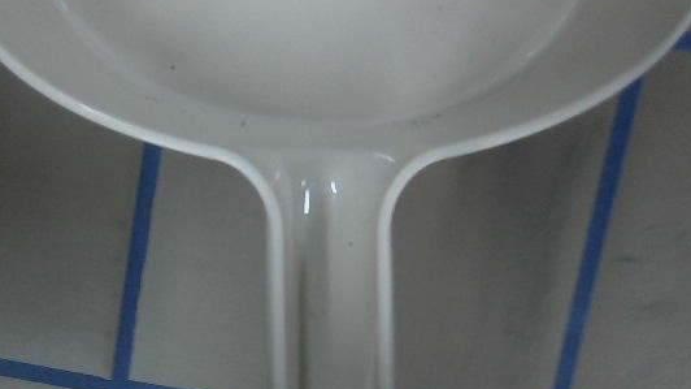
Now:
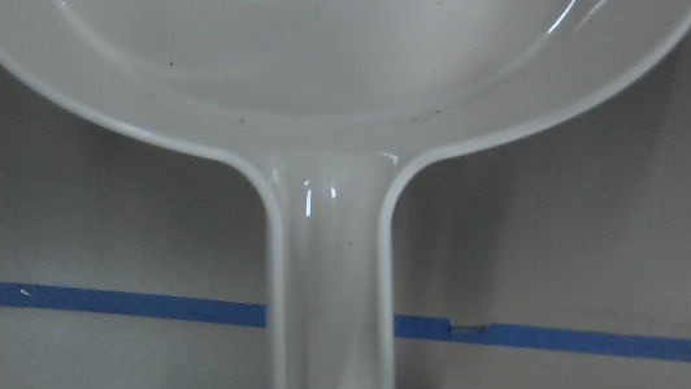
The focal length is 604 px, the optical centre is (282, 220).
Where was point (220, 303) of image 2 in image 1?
[48, 368]
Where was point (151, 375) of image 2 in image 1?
out of view
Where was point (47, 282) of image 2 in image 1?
out of view
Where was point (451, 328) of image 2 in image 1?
out of view
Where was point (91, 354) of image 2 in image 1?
out of view
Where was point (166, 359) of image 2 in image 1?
out of view
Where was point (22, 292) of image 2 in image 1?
out of view
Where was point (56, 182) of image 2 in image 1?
out of view
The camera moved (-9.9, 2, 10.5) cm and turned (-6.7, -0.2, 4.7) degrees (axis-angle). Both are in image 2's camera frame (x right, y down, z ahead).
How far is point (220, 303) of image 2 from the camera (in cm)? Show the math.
Same point in image 1: (48, 368)
Lens distortion: small
Corrected for the turn = (48, 368) rotated by (6.7, 0.2, -4.7) degrees = (66, 313)
Parallax in x = 66 − 220 = -154 px
Pixels from centre = 66 − 282 = -216 px
Depth = (focal length × move right − pixels from centre × move ahead) / parallax = (604 × (-9.9) − (-216) × 10.5) / (-154) = (-5979.6 − (-2268)) / (-154) = -3711.6 / (-154) = 24.1 cm
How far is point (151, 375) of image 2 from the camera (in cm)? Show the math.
Same point in image 1: out of view, so can't triangulate
Estimated depth ≈ 25.0 cm
